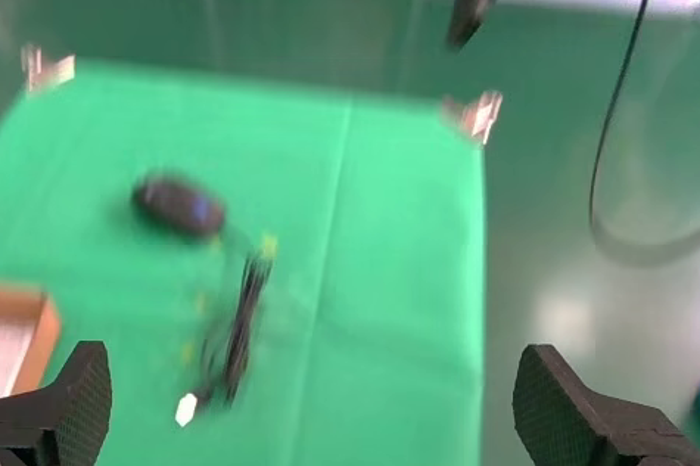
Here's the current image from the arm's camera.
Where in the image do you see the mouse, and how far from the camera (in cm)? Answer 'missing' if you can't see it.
(179, 205), 66.3 centimeters
